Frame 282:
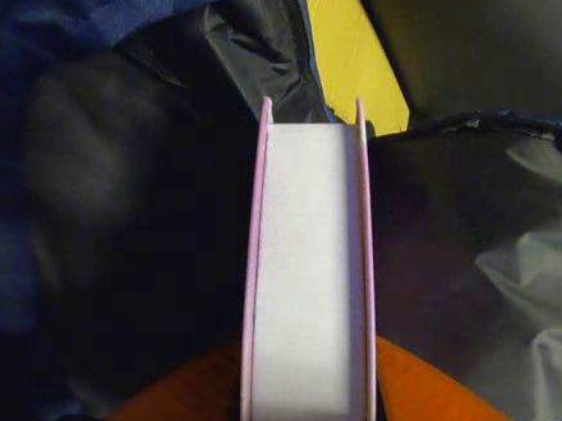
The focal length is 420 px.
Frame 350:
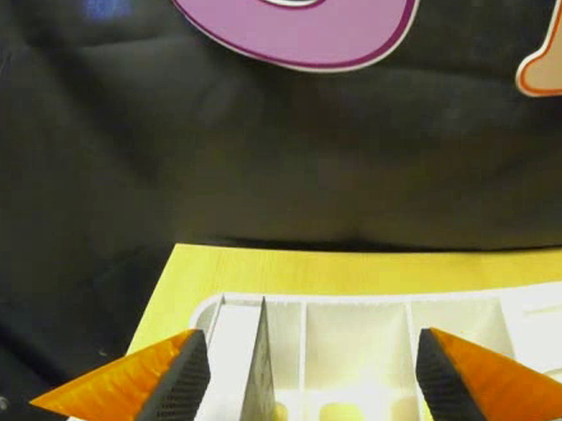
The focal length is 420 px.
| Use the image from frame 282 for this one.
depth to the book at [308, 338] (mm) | 106 |
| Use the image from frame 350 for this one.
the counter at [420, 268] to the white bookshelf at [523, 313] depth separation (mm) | 284 |
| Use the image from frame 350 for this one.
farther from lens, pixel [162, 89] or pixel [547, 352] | pixel [162, 89] |
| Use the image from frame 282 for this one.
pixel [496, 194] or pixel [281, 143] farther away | pixel [496, 194] |
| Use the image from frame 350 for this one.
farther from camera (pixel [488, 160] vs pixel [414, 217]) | pixel [414, 217] |
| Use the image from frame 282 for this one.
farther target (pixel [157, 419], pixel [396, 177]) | pixel [396, 177] |
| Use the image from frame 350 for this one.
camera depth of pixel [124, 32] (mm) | 365 |
